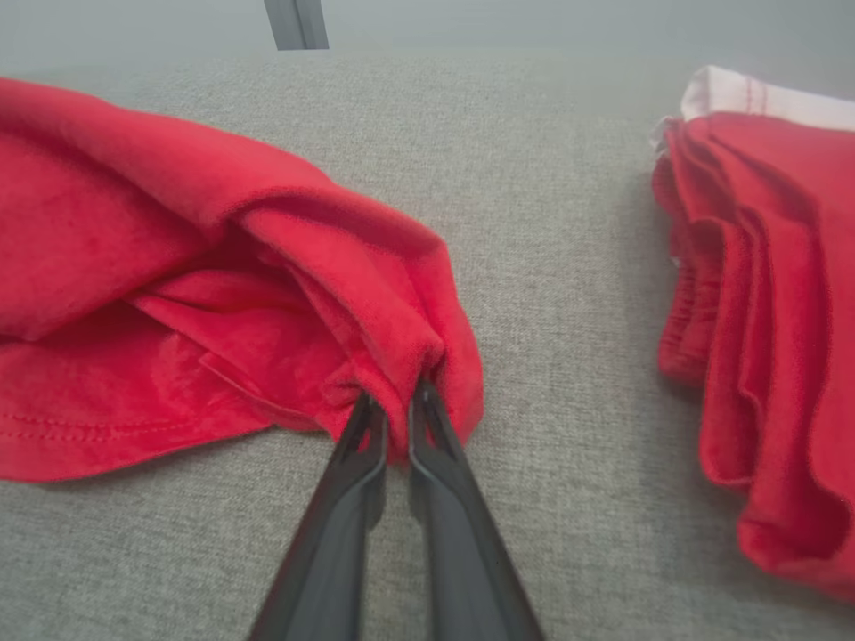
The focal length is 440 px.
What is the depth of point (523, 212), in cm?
17.0
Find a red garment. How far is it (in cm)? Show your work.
Location: (132, 290)
Endpoints: (152, 115), (152, 457)
Apparent size = 457 - 115 = 342 px
True size ≈ 8.8 cm
Depth = focal length · true size / apparent size = 440 · 8.8 / 342 = 11.3 cm
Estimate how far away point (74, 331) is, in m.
0.13
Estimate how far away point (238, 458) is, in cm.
12.5
